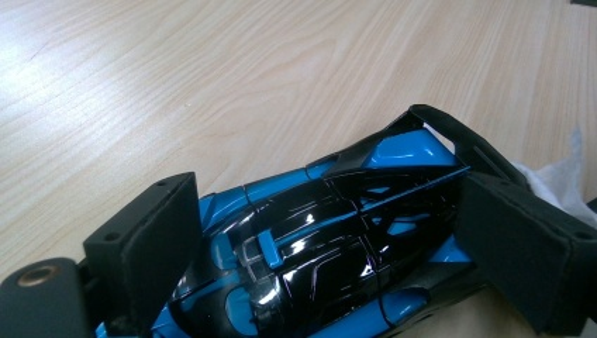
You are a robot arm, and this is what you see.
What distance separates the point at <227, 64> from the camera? approximately 199 millimeters
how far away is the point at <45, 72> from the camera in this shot approximately 195 millimeters
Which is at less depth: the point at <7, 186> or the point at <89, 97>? the point at <7, 186>
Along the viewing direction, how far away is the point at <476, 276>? approximately 91 millimeters
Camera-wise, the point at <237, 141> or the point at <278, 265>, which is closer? the point at <278, 265>
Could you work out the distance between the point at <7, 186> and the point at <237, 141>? approximately 107 millimeters
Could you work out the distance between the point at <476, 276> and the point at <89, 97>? approximately 212 millimeters
